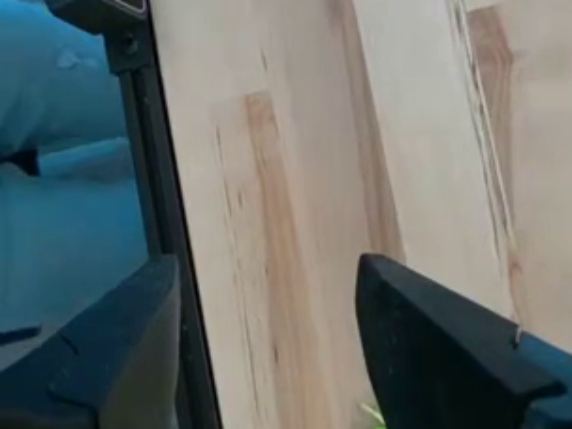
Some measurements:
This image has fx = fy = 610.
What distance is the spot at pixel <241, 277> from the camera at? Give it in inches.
It's about 11.2in away.
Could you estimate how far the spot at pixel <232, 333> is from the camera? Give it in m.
The depth is 0.287m.
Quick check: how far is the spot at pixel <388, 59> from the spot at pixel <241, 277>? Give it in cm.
They're about 11.8cm apart.
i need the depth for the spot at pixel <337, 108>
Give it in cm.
27.3cm from the camera.
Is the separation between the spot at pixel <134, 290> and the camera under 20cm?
Yes.
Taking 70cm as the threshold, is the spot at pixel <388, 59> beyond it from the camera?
No.
